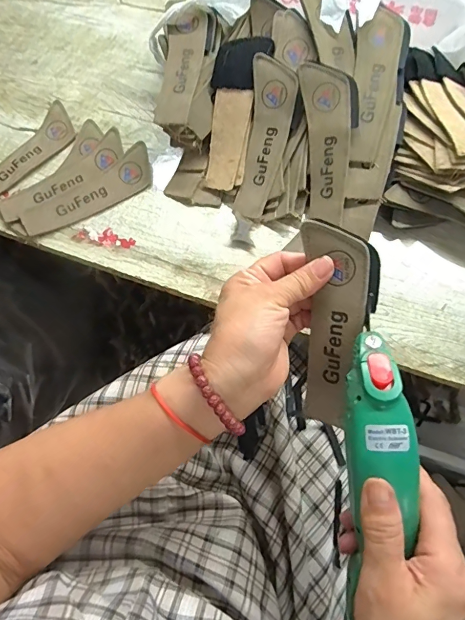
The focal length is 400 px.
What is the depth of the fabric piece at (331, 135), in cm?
38.8
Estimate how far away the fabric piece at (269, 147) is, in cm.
40.7
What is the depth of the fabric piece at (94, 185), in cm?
43.7
